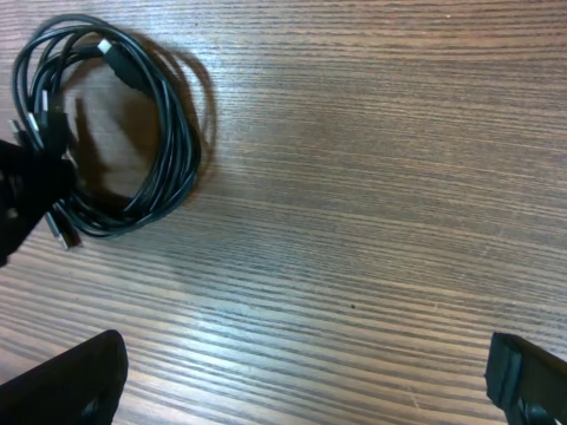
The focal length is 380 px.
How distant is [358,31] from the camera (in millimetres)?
195

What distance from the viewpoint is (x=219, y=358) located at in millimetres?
264

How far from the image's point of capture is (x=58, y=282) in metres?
0.307

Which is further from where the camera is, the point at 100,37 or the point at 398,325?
the point at 100,37

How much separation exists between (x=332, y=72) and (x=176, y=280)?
0.550ft

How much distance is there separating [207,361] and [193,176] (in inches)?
5.07

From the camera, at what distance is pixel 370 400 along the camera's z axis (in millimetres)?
229

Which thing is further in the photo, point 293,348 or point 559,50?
point 293,348

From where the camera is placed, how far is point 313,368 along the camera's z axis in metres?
0.239

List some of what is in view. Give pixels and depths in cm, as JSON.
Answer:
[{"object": "coil", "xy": [180, 141], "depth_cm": 23.7}]

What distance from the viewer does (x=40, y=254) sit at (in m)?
0.309

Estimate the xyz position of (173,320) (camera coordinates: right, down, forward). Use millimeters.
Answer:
(-76, 75, 273)

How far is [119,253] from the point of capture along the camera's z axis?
0.279 meters

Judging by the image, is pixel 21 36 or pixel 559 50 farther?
pixel 21 36

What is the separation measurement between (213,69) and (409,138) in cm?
12.1

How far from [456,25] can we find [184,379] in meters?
0.279

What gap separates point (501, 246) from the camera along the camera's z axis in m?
0.187

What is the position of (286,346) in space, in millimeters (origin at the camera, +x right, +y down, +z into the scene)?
(2, 85, 243)
